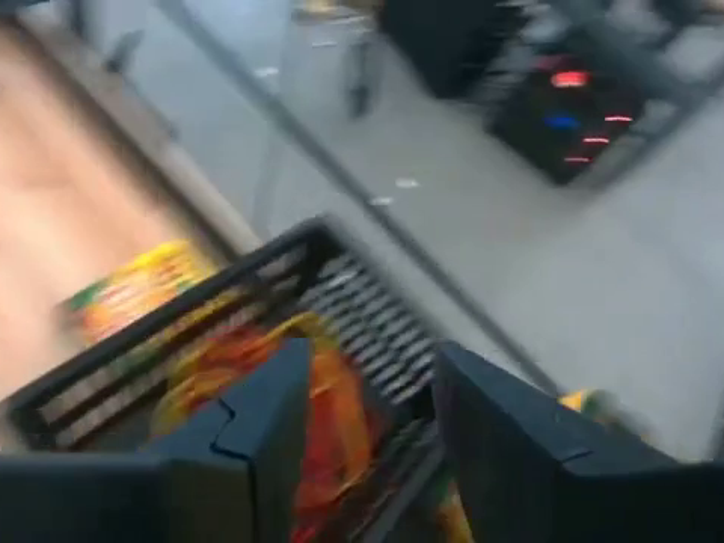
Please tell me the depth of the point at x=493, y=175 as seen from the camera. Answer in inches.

approx. 83.6 inches

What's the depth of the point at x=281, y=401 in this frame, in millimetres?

approx. 73 millimetres

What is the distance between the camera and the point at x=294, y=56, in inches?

approx. 80.7 inches

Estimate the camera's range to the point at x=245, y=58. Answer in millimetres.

approx. 1920 millimetres

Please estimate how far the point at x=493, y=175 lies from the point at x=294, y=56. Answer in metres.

approx. 0.988 metres

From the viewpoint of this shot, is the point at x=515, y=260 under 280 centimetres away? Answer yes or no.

yes

